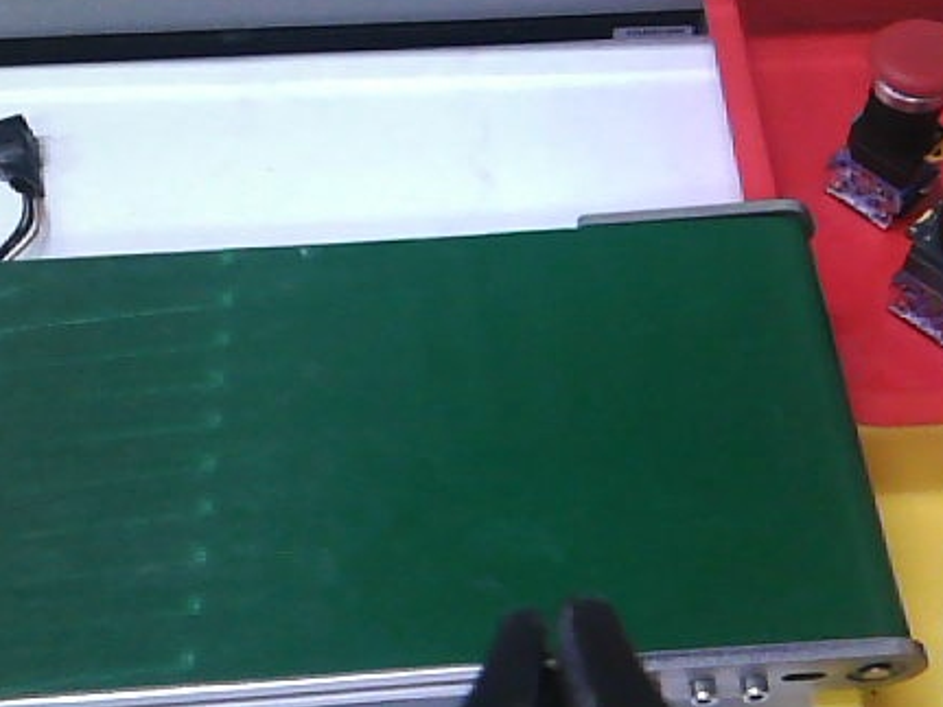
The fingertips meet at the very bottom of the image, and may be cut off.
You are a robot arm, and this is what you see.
Input: hmm, the red cap near (922, 60)... left of my hand or right?
Output: Right.
Input: Up or down in the image to point at the red cap near (922, 60)?
Output: Up.
